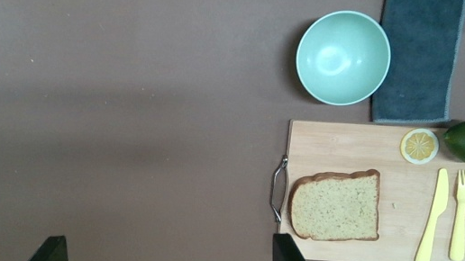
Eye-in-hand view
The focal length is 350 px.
Q1. With the gripper opened to 8 centimetres, will the slice at (332, 206) fit between the fingers?
A1. no

Q2. Set the gripper width for the green bowl at (342, 53): how wide is it?
A2. Approximately 13 centimetres.

Q3. What distance separates the slice at (332, 206) from the camera?
A3. The slice at (332, 206) sits about 55 centimetres away.

Q4. Report the depth value at the green bowl at (342, 53).
A4. I'd say 53 centimetres.

